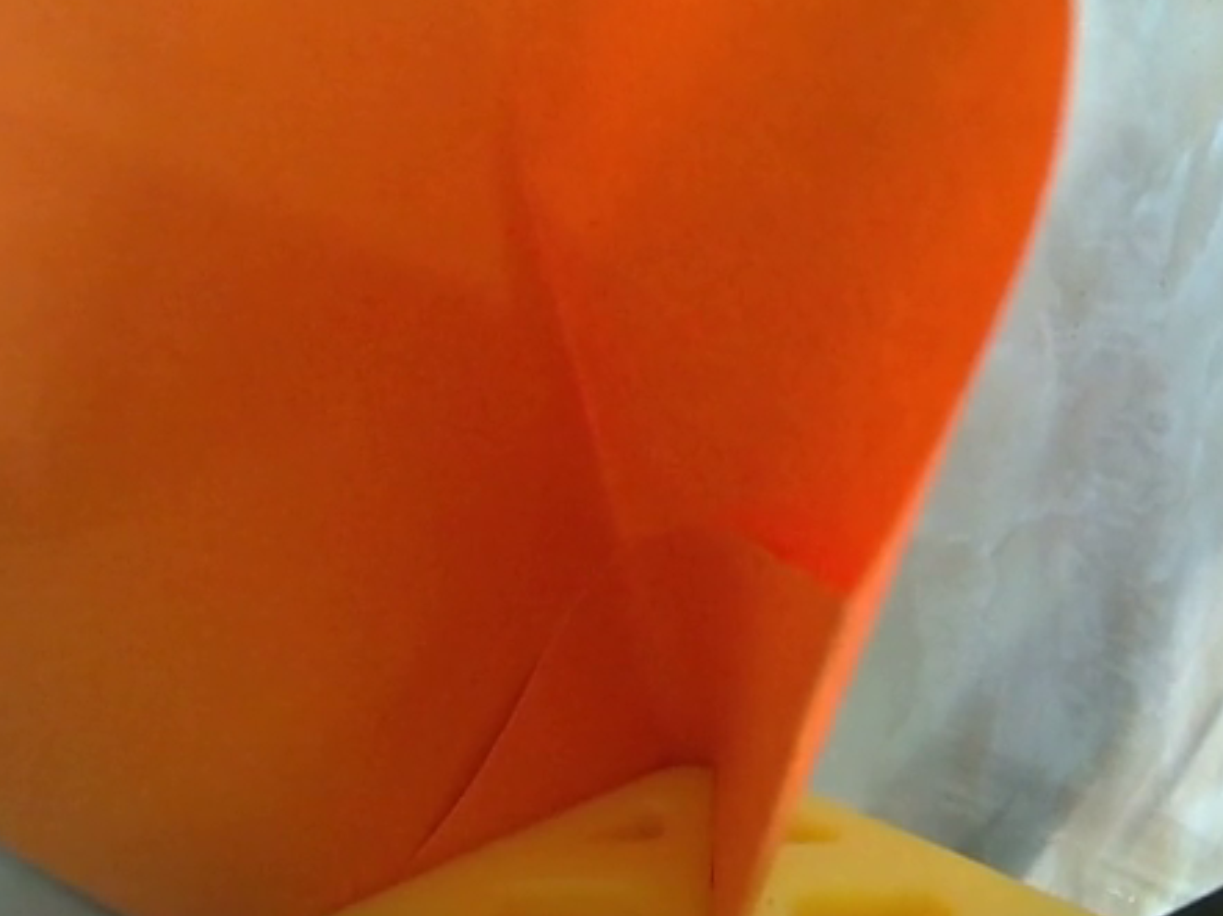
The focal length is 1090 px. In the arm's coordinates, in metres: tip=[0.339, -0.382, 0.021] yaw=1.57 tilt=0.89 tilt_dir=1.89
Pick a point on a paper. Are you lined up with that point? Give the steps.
Paper: at (394, 311)
Spot straight below the gripper: (678, 808)
Error right in the image ≈ -0.026 m
Error up in the image ≈ 0.046 m
Image right, in the arm's axes = (cos(yaw), sin(yaw)) = (cos(1.57), sin(1.57)) = (0.001, 1.000)
Image up, in the arm's axes = (-sin(yaw), cos(yaw)) = (-1.000, 0.001)
Move = error right × image right + error up × image up = -0.026 × (0.001, 1.000) + 0.046 × (-1.000, 0.001) = (-0.046, -0.026) m
New position = tip + move = (0.339, -0.382) + (-0.046, -0.026) = (0.293, -0.408) m
Distance to move = √((-0.046)² + (-0.026)²) = 0.053 m
Lined up (within 0.02 m)? 0.053 ≥ 0.02, so no
